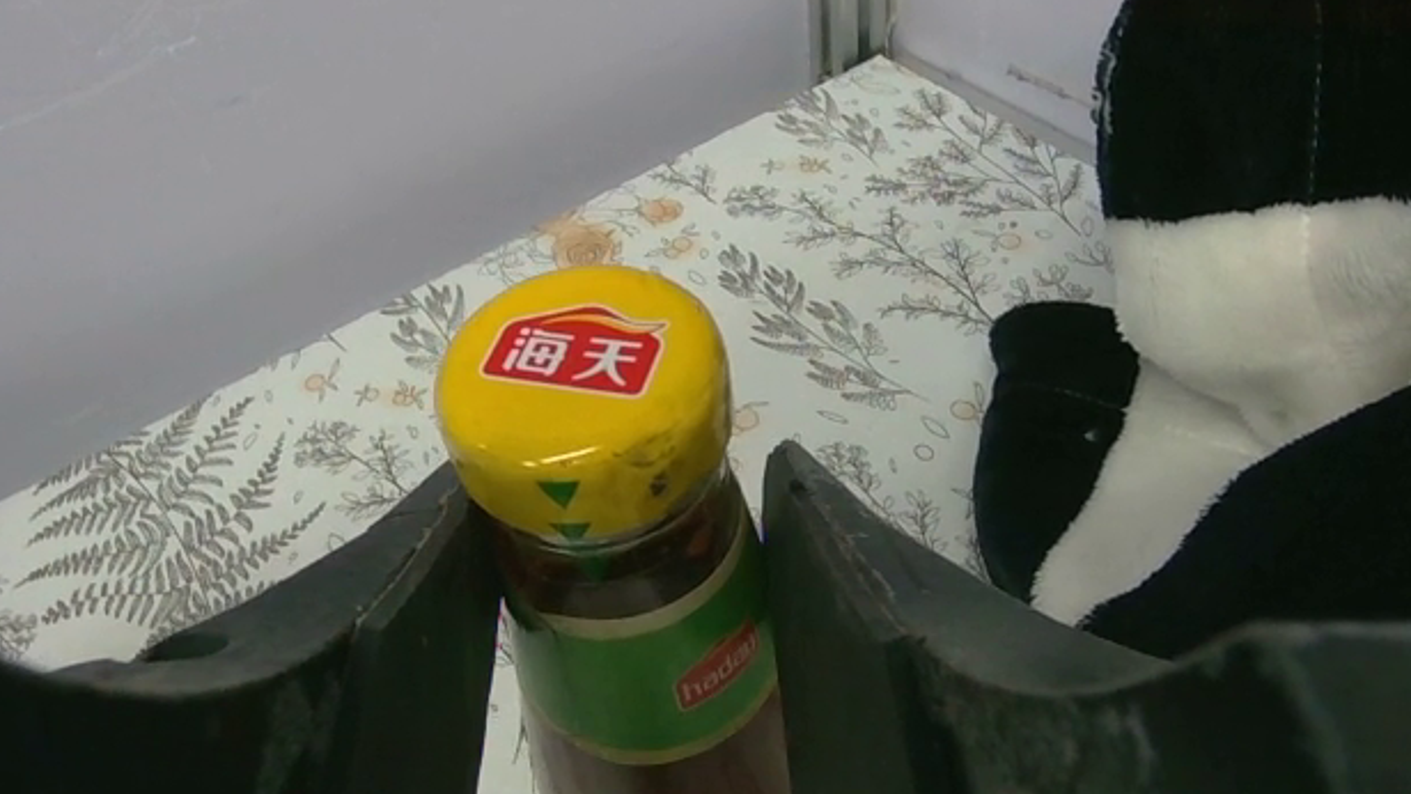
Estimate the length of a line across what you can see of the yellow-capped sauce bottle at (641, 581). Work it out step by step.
Real span ≈ 3.3 cm
Edges: (509, 606), (759, 560)
Apparent span = sqrt((759 - 509)^2 + (606 - 560)^2) = 254 px
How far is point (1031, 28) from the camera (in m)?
0.436
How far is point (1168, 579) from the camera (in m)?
0.186
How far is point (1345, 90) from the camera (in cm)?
20.1
